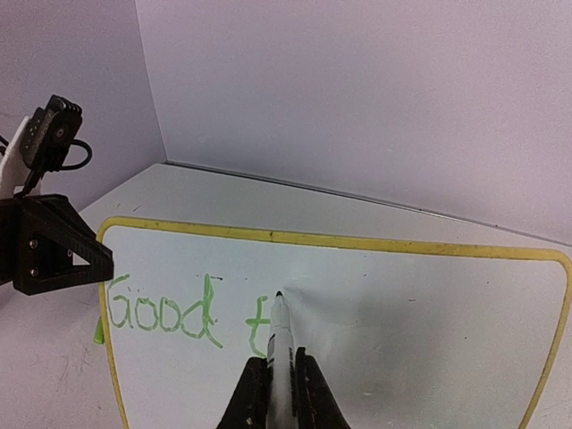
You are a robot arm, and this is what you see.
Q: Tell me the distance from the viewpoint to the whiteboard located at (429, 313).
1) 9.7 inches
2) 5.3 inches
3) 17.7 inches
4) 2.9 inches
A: 2
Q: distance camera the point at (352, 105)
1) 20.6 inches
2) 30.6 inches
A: 1
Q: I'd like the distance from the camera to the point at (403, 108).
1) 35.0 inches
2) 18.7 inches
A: 2
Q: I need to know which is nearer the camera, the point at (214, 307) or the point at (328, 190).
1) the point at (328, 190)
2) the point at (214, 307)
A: 2
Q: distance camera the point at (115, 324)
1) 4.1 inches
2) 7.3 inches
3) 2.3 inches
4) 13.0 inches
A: 2
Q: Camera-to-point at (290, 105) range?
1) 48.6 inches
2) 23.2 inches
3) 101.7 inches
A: 2
